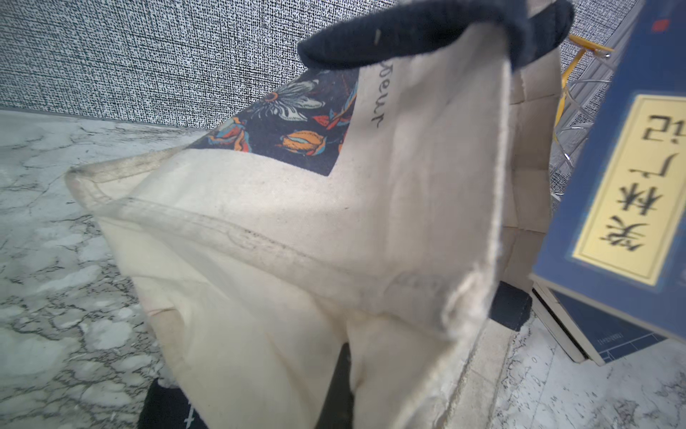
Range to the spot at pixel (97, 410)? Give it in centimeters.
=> 16 centimeters
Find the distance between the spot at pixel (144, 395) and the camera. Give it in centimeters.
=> 17 centimeters
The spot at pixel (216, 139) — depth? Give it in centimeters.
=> 13 centimeters
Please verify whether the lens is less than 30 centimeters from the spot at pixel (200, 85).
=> Nope
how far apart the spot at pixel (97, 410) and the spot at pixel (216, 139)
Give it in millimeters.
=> 196 millimeters
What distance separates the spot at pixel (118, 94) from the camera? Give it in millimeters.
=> 390 millimeters
